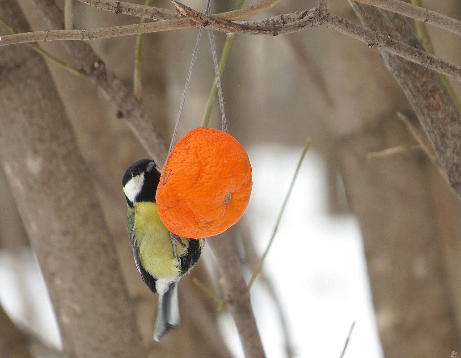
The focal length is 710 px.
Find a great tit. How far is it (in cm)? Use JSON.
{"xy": [157, 244], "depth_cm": 57.6}
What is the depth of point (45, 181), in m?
0.65
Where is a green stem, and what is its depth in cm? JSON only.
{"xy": [280, 215], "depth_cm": 57.0}
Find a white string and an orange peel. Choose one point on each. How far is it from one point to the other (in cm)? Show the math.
White string: at (183, 102), depth ≈ 41.5 cm
Orange peel: at (204, 183), depth ≈ 42.5 cm
Offset across the image ≈ 4.9 cm
Depth offset = 42.5 - 41.5 = 1.0 cm
Straight-line distance = √(offset across the image² + depth offset²) = √(4.9² + 1.0²) = 5.0 cm
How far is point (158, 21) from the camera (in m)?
0.43
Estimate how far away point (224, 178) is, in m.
0.42
